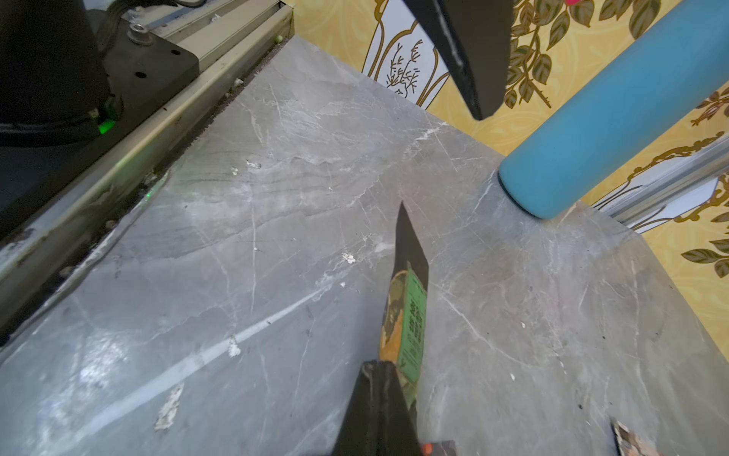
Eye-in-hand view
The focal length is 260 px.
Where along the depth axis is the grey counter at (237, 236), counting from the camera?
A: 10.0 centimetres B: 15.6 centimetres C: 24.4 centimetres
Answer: B: 15.6 centimetres
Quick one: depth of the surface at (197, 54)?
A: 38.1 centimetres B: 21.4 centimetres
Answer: B: 21.4 centimetres
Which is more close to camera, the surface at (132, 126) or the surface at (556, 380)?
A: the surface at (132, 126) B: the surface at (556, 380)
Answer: A: the surface at (132, 126)
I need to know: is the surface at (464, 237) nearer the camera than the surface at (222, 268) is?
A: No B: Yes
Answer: A: No
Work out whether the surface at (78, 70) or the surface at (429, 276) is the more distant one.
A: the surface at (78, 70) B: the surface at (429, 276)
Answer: B: the surface at (429, 276)
